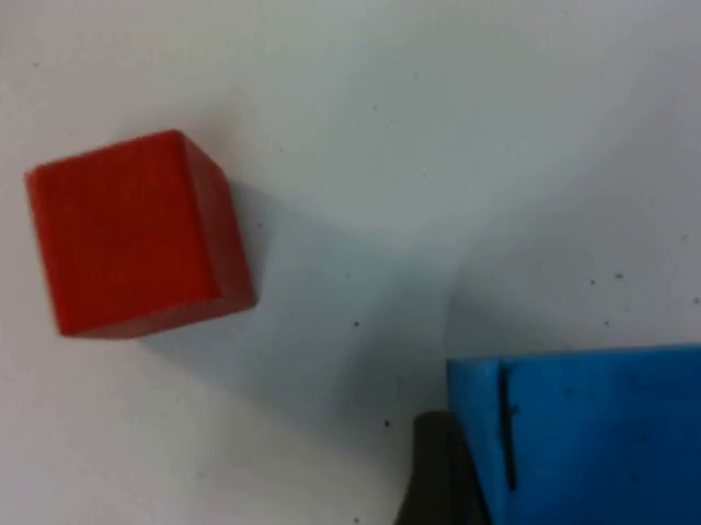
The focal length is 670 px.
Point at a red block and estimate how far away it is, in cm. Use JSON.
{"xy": [135, 219], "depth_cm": 11.5}
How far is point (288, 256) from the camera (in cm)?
14.3
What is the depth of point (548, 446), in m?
0.084
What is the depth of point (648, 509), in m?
0.083
